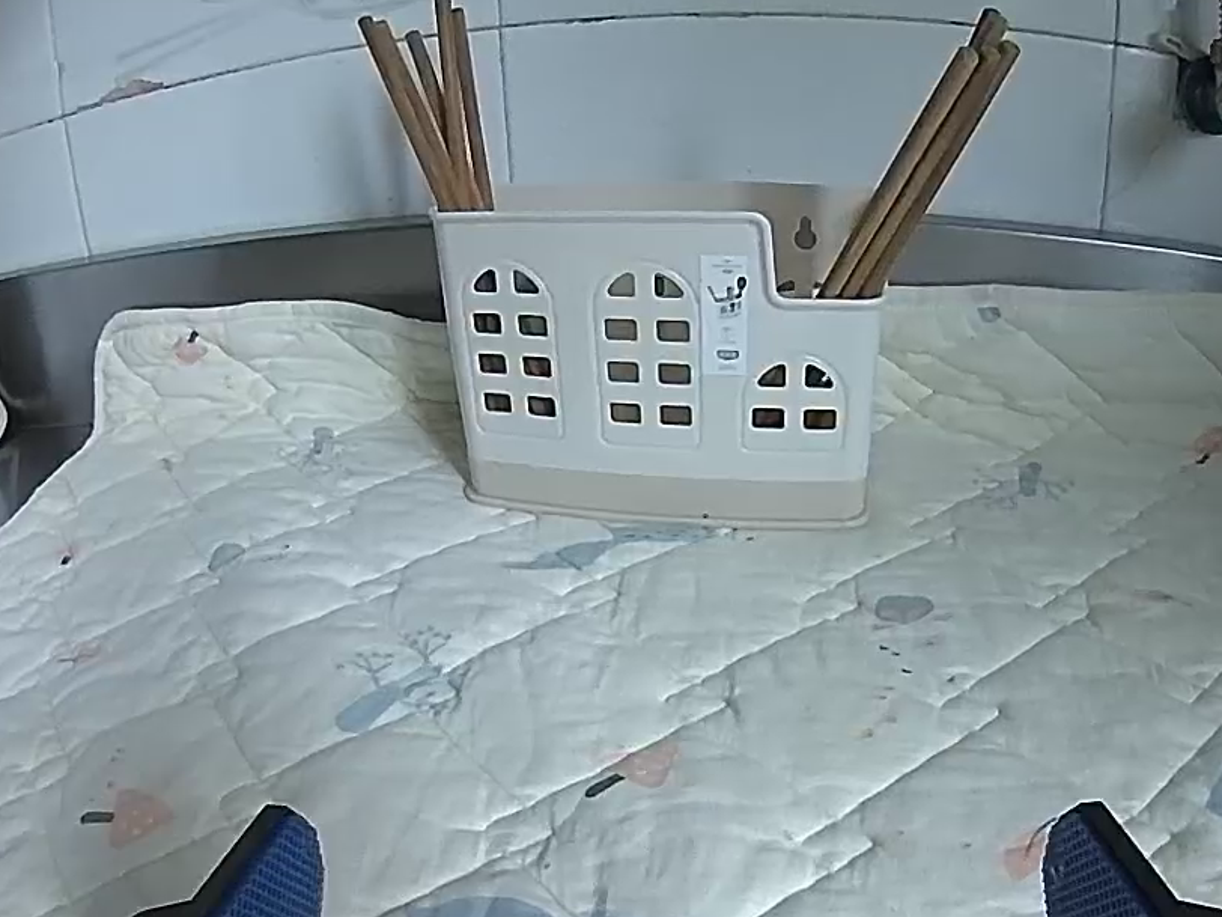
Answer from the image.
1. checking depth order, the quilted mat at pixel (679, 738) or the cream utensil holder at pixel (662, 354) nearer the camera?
the quilted mat
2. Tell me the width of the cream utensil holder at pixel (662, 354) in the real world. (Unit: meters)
around 0.184 meters
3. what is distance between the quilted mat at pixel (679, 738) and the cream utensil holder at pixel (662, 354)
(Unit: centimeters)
around 16.3 centimeters
